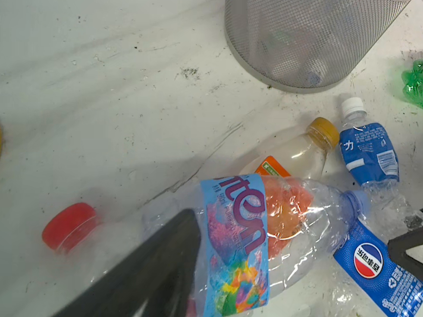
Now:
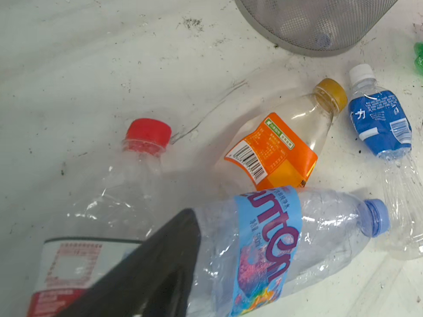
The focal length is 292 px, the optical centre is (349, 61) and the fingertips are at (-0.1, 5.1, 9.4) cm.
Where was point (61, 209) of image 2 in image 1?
[72, 264]
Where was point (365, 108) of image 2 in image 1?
[354, 139]
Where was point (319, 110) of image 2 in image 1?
[313, 148]
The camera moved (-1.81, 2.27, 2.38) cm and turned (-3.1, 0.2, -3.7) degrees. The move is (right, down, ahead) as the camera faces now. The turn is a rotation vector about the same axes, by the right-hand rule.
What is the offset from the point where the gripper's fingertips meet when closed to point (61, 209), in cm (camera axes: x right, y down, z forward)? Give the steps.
In image 1: (72, 264)
Lens distortion: small, but non-square pixels can throw off triangulation
Depth by eye ≈ 22.4 cm
Right of the camera ≈ -22.2 cm
Down from the camera ≈ 10.7 cm
From the fingertips = (right, down, depth) - fingertips = (-22.2, 10.7, 22.4) - (-0.1, 5.1, 9.4) = (-22.1, 5.6, 13.0) cm
Between the fingers? no
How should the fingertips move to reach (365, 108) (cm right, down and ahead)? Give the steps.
In image 1: (354, 139)
Lens distortion: small, but non-square pixels can throw off triangulation
Depth by eye ≈ 34.5 cm
Right of the camera ≈ 2.0 cm
Down from the camera ≈ 5.2 cm
From the fingertips = (right, down, depth) - fingertips = (2.0, 5.2, 34.5) - (-0.1, 5.1, 9.4) = (2.1, 0.1, 25.1) cm
Between the fingers? no
